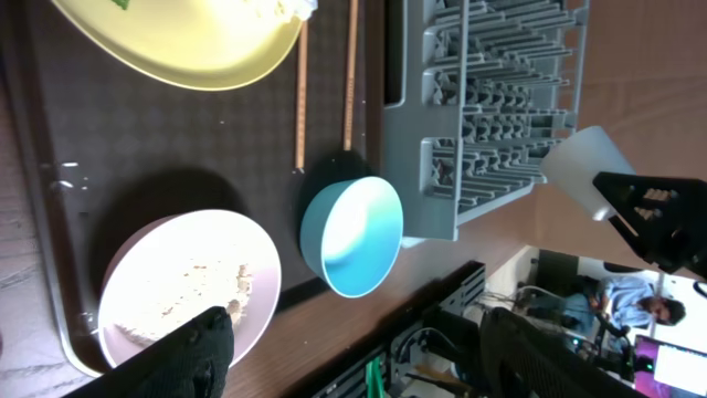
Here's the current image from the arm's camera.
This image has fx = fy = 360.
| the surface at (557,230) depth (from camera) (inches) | 35.3 |
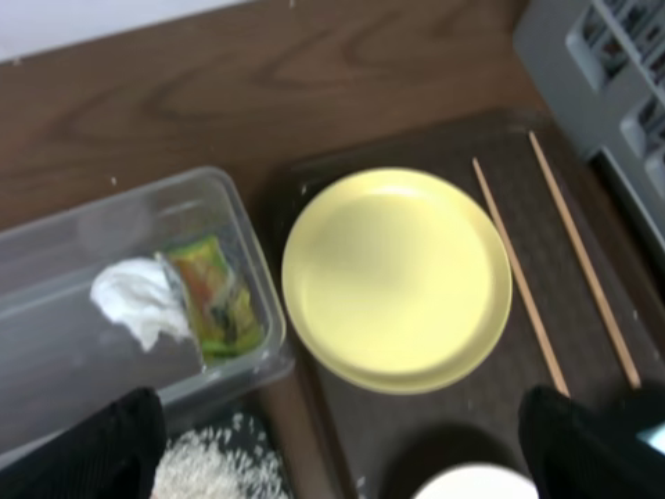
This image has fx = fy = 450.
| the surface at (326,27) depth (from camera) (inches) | 18.3 |
